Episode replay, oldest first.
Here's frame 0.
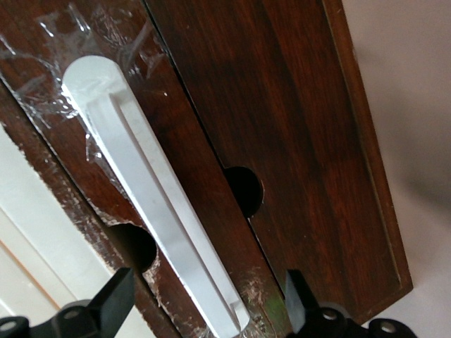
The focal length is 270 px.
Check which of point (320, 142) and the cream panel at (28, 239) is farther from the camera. I'd go with point (320, 142).
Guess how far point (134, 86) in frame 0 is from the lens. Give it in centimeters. I'd say 16.0 centimetres.
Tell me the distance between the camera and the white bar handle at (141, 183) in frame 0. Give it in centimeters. About 15.5 centimetres.
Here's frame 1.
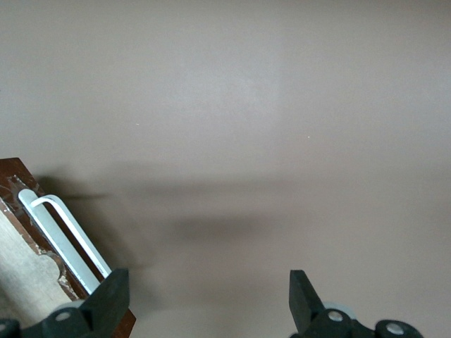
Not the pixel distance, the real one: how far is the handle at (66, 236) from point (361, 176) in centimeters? That's roughly 54.6 centimetres.
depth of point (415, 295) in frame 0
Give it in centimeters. Maybe 27.1 centimetres.
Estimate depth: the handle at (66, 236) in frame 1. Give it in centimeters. That's 39.3 centimetres.
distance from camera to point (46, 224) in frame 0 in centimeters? It's about 16.7 centimetres away.
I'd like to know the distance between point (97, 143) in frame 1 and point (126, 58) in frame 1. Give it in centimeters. ~17.5 centimetres
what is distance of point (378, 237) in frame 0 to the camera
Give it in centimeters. Roughly 24.5 centimetres from the viewpoint.
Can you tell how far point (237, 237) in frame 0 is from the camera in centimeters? About 20.6 centimetres.
